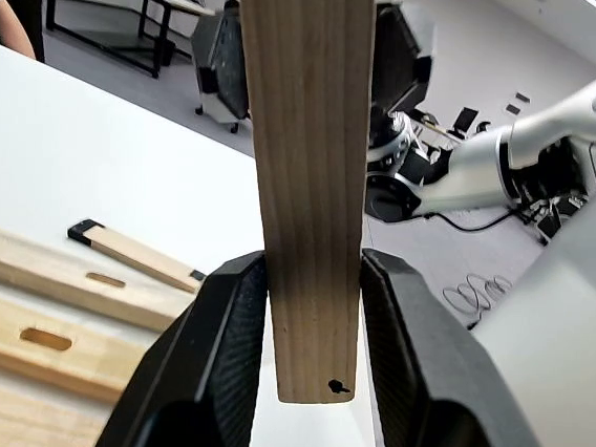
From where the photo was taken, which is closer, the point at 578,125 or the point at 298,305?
the point at 298,305

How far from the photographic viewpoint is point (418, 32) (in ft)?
0.322

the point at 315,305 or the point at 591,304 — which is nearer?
the point at 315,305

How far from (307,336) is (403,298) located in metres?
0.045

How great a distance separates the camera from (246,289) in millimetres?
78

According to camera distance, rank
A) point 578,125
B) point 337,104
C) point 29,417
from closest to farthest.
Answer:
point 337,104 → point 29,417 → point 578,125

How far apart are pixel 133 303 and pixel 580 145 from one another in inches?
14.16

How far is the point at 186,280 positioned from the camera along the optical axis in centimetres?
30.1

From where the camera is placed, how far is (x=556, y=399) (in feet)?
0.587

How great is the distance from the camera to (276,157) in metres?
0.080

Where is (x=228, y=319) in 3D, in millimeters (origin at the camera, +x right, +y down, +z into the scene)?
(-14, 19, 64)

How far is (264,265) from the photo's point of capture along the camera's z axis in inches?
3.64

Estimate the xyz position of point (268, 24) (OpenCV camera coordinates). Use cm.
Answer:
(-0.6, -4.2, 7.0)

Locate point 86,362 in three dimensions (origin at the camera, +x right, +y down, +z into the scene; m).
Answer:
(-0.134, 0.089, 0.201)

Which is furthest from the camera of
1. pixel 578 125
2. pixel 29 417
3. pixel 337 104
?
pixel 578 125

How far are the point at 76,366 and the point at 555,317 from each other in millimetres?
301

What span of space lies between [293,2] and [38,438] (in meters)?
0.224

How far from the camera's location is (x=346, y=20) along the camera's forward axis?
7.0 cm

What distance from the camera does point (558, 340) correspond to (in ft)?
0.617

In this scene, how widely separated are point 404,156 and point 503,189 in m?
0.094

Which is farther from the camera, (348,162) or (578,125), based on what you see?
(578,125)

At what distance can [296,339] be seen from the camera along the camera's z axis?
0.338ft

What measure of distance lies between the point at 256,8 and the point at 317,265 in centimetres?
6.3
